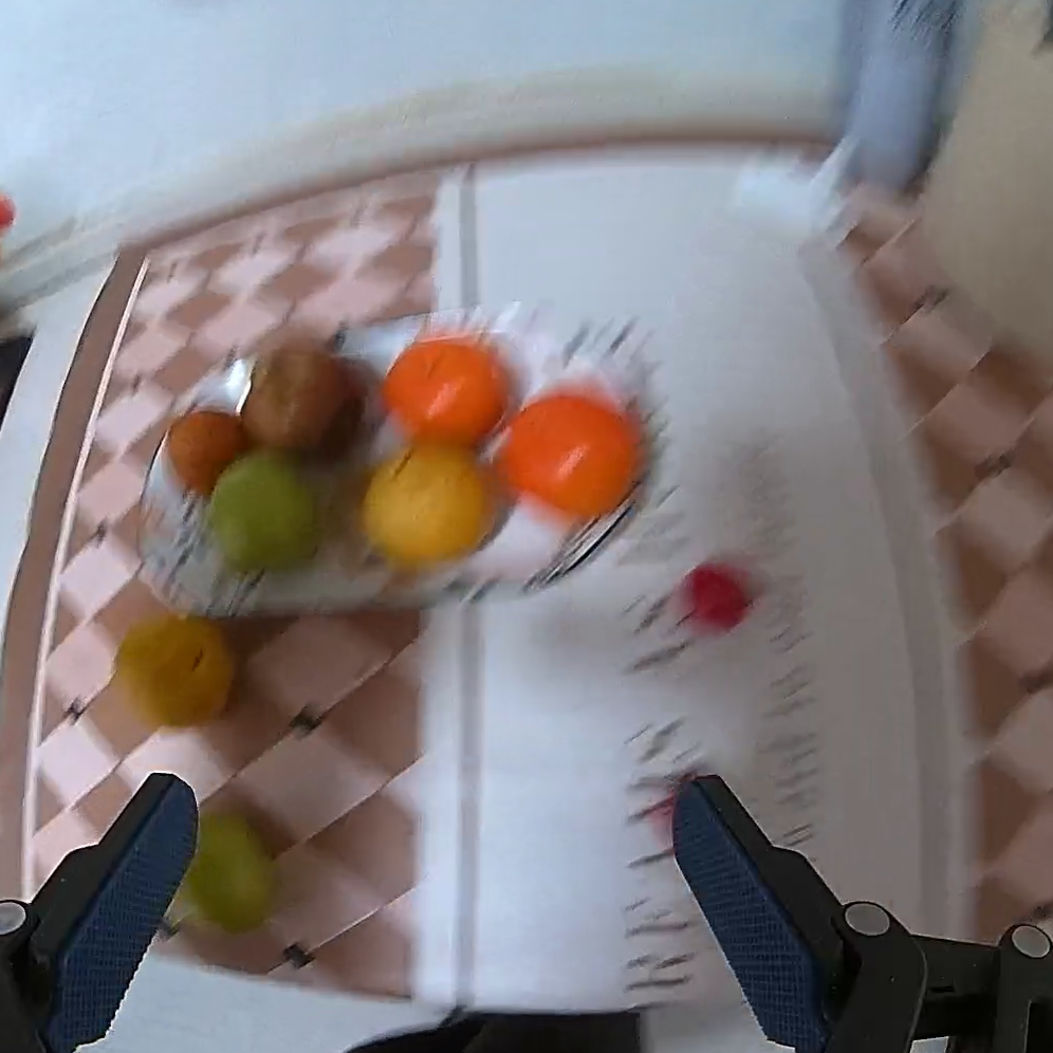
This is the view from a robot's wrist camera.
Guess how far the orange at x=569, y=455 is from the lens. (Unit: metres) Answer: 0.263 metres.
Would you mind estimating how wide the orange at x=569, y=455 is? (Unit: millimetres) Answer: Somewhere near 60 millimetres.
